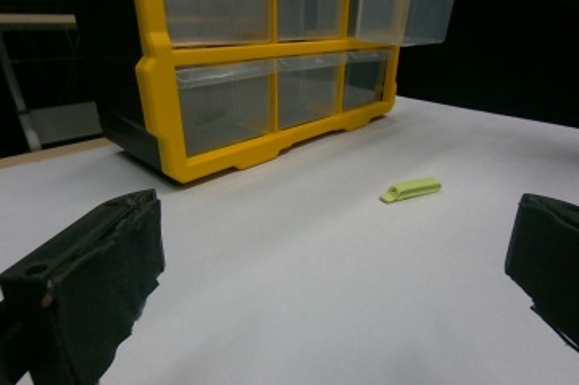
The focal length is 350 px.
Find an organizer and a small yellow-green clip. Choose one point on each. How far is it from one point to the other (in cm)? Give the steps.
Organizer: at (234, 76), depth ≈ 32.5 cm
Small yellow-green clip: at (413, 187), depth ≈ 32.0 cm
Gap across the image ≈ 19.4 cm
Depth gap = 32.5 - 32.0 = 0.5 cm
Total distance = sqrt(gap across the image^2 + depth gap^2) = sqrt(19.4^2 + 0.5^2) = 19.4 cm
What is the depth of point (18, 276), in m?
0.06
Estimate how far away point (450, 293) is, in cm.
21.3
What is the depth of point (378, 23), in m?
0.41
